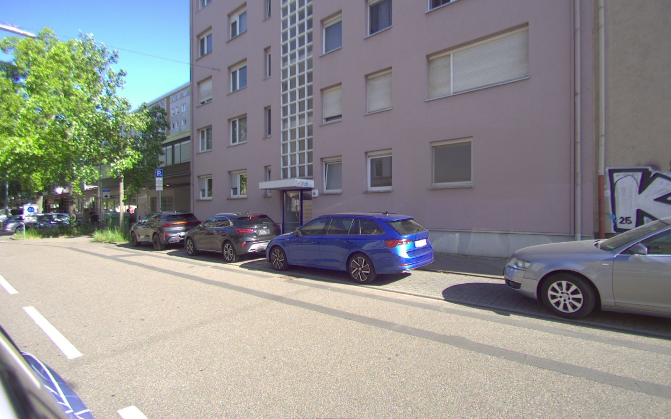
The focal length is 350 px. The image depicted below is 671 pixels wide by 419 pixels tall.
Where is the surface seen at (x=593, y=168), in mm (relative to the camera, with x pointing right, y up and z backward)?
(6214, 925, -8244)

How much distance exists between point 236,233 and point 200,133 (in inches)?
509

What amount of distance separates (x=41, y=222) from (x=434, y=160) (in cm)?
2692

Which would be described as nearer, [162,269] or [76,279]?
[76,279]

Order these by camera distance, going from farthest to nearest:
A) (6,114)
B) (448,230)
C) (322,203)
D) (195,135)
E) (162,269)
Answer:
(6,114) > (195,135) > (322,203) > (448,230) > (162,269)

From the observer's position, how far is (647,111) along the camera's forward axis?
301 inches

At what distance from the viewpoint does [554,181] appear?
8.75m

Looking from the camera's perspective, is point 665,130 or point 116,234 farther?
point 116,234

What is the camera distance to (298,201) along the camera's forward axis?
15.3 meters

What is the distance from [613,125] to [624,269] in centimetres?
517

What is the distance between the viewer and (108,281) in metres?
7.72

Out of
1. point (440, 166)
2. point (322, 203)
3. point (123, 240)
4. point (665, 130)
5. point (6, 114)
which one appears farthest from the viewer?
point (6, 114)

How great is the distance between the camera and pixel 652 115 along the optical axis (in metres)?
7.59

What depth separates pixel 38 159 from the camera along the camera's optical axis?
68.9ft

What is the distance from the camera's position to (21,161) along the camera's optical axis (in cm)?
2186

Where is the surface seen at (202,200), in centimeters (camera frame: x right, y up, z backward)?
(-757, 42, -2065)

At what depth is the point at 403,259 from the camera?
6.89m

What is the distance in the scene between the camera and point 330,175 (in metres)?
14.3

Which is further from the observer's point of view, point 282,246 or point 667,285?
point 282,246

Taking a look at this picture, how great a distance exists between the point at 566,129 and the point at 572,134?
7.2 inches

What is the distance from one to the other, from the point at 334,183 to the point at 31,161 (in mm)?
19661

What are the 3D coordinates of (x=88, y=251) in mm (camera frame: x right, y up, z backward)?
(-10375, -1794, -14989)

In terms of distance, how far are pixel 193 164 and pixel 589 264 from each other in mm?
20639
